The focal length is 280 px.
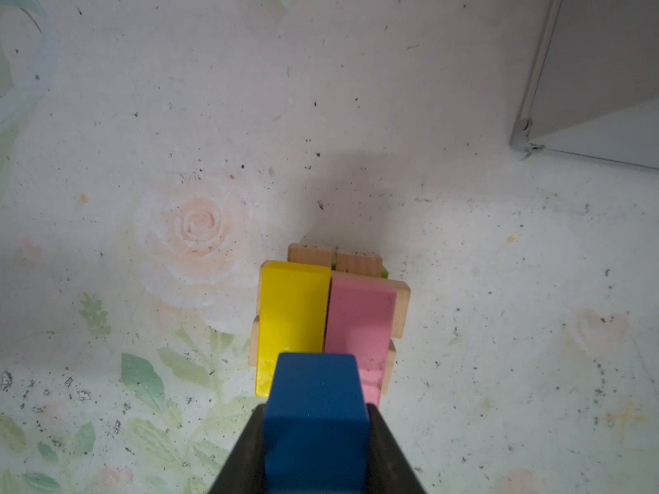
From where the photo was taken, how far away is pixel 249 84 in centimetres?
18.0

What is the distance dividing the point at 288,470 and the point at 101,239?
0.207 m

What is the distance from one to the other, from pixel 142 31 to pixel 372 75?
149 millimetres

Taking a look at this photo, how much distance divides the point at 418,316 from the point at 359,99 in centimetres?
14.1

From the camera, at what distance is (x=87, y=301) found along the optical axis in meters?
0.203

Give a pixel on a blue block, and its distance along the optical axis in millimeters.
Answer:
[315, 385], 88 millimeters

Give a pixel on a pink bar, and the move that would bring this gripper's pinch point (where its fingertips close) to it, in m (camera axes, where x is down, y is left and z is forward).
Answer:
(359, 325), offset (-0.022, -0.019, 0.030)

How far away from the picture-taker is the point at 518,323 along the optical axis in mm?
195

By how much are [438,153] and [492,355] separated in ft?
0.448

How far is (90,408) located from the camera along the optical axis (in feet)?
0.704

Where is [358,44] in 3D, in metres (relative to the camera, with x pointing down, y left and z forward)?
(-0.115, -0.017, 0.176)

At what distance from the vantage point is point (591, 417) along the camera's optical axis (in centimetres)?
20.3

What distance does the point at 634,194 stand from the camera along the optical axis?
0.600 ft

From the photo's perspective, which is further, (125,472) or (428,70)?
(125,472)

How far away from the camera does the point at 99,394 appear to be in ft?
0.698

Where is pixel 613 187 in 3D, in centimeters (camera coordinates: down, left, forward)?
(-3.4, -17.5, 18.3)

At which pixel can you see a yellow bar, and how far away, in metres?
(293, 316), 0.121 metres

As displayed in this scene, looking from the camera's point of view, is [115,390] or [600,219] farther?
[115,390]

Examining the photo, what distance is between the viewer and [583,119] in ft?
0.433

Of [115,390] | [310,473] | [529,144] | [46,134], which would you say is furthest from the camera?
[115,390]
